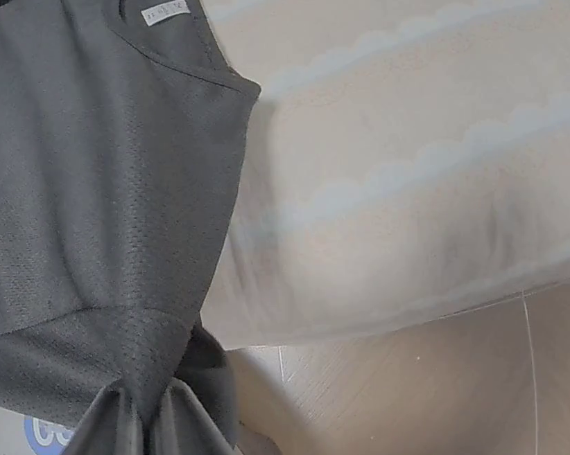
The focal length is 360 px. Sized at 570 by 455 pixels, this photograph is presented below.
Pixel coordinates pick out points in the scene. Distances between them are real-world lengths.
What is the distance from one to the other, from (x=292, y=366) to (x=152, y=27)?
1.595 feet

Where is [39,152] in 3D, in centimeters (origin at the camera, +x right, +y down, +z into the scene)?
(-15.1, -4.7, 18.5)

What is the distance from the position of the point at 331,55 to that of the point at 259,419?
1.649 ft

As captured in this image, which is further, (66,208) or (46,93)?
(46,93)

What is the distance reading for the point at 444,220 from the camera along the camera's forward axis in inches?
7.33

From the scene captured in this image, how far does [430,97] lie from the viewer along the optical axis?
19.6cm

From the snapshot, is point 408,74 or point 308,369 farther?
point 308,369

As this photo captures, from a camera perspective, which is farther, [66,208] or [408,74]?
[408,74]

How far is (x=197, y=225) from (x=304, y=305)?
0.070 meters

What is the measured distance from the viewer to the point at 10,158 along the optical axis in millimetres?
187

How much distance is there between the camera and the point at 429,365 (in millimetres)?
529

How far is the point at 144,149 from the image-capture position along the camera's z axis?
0.166 metres

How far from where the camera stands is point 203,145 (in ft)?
0.587

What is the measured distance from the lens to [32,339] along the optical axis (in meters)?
0.161

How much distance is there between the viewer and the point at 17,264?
0.555 ft

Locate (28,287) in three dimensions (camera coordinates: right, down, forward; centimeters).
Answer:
(-14.0, 3.8, 16.6)

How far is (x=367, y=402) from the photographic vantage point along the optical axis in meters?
0.520

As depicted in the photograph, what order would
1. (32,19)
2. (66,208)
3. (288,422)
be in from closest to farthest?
(66,208)
(32,19)
(288,422)

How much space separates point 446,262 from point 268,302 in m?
0.092

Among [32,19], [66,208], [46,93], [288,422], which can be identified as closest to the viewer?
[66,208]

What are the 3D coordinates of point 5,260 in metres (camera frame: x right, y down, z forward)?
(-0.164, 0.024, 0.170)

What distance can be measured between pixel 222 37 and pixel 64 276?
7.04 inches

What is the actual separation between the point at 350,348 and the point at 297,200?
0.409 m
